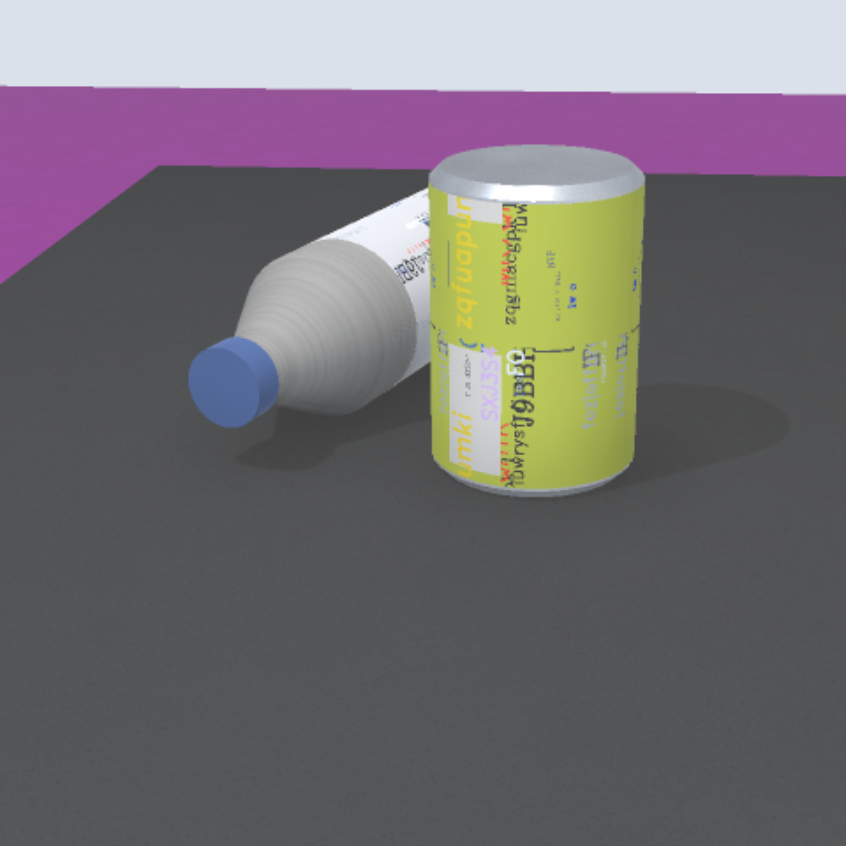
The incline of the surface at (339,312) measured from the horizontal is 55 deg.
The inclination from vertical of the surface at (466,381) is 0 deg.
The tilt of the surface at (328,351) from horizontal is 79 deg.
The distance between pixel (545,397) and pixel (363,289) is 0.10 m.
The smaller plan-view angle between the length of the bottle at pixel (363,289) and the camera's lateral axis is 63 deg.
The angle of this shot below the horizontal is 22 deg.
